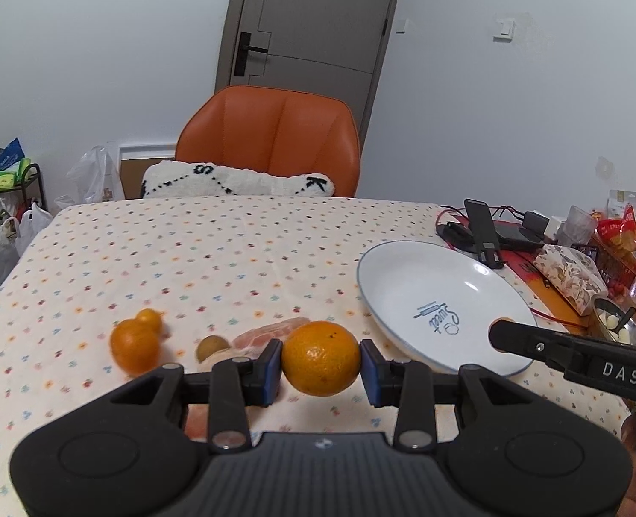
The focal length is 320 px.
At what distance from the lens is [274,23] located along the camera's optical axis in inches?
49.60

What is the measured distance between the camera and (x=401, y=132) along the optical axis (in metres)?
1.477

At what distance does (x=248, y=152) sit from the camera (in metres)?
0.795

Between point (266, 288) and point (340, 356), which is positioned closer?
point (340, 356)

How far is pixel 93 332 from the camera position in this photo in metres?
0.219

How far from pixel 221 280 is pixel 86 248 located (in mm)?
186

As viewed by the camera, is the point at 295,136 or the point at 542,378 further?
the point at 295,136

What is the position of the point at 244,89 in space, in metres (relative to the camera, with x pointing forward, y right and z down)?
(0.768, -0.203, -0.466)

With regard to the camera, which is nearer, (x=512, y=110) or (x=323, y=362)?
(x=323, y=362)

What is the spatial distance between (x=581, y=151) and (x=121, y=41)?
1.915 m

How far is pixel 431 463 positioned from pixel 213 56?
1703 millimetres

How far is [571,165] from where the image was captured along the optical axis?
0.695m

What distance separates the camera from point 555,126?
724 millimetres

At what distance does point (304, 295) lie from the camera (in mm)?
315

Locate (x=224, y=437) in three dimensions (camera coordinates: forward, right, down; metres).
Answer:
(0.060, -0.021, 0.039)

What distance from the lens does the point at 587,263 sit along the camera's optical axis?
1.352 feet

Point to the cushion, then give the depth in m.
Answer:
(241,183), 0.715 m

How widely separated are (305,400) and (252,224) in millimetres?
268
